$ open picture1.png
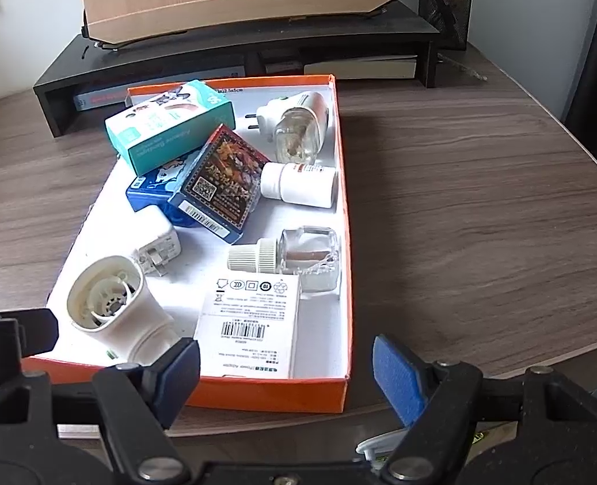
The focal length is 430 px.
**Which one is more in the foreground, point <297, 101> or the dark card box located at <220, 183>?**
dark card box located at <220, 183>

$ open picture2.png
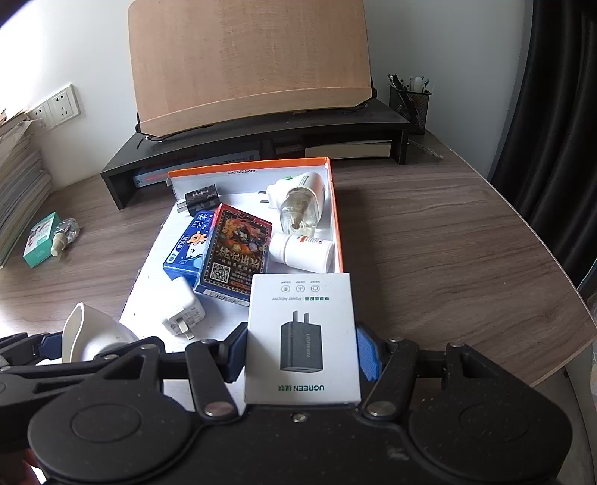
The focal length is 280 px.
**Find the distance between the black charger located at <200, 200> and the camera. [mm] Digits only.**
345

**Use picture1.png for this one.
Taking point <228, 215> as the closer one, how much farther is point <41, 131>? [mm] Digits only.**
179

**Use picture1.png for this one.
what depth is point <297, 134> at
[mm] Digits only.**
367

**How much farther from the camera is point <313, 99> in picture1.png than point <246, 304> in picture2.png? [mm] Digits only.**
141

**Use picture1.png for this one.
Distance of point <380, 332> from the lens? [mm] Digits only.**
274

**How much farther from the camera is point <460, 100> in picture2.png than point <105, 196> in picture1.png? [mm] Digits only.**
157

